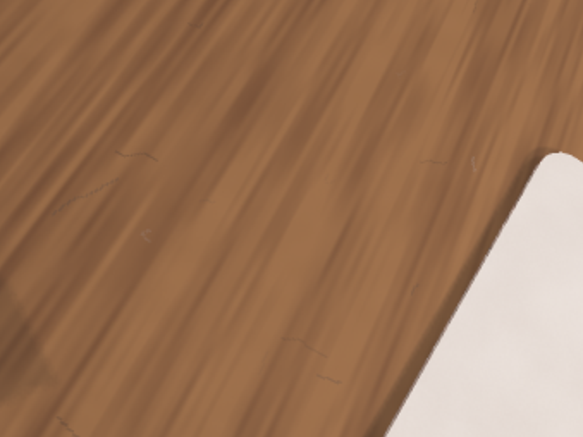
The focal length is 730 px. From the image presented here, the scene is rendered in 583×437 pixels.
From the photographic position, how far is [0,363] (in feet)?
0.53

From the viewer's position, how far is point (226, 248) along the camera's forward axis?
0.19m

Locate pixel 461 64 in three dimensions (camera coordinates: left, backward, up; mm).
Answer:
(-56, -242, 51)

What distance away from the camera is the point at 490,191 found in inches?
8.73

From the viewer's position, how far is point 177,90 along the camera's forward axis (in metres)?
0.21

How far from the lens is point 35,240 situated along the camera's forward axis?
177 mm

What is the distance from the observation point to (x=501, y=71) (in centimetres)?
24.6

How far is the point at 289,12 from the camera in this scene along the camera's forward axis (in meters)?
0.23

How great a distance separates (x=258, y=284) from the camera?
0.19 m

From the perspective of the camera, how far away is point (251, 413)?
6.77 inches
